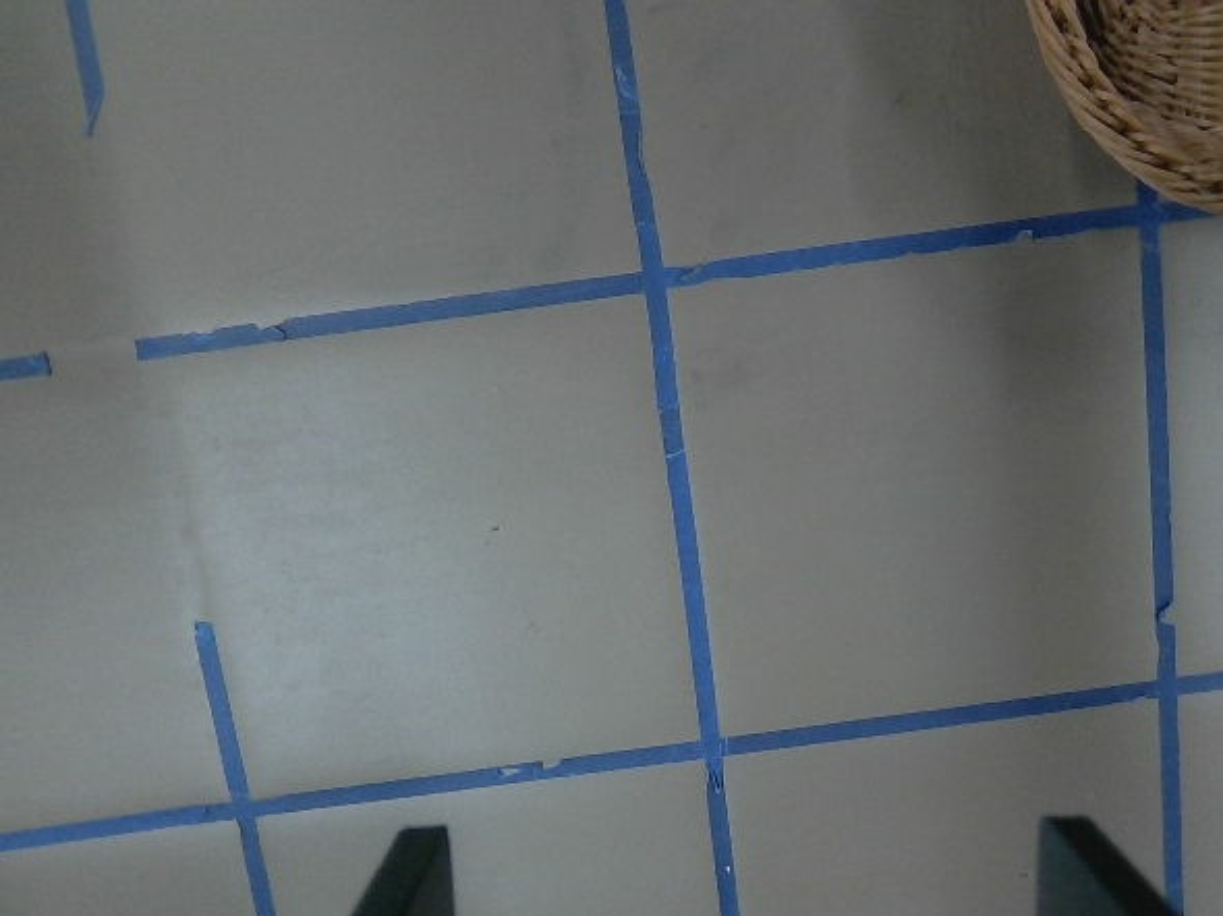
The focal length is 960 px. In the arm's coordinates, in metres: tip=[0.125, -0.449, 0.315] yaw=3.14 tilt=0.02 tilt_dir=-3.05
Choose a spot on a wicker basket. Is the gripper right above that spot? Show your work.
Wicker basket: at (1199, 92)
Going straight down, the gripper lands at: (684, 552)
Gap right in the image ≈ 0.235 m
Gap up in the image ≈ 0.207 m
Image right, in the arm's axes = (cos(yaw), sin(yaw)) = (cos(3.14), sin(3.14)) = (-1.000, 0.002)
Image up, in the arm's axes = (-sin(yaw), cos(yaw)) = (-0.002, -1.000)
Move = gap right × image right + gap up × image up = 0.235 × (-1.000, 0.002) + 0.207 × (-0.002, -1.000) = (-0.235, -0.207) m
New position = tip + move = (0.125, -0.449) + (-0.235, -0.207) = (-0.110, -0.656) m
Distance to move = √((-0.235)² + (-0.207)²) = 0.313 m
Lined up (within 0.02 m)? 0.313 ≥ 0.02, so no
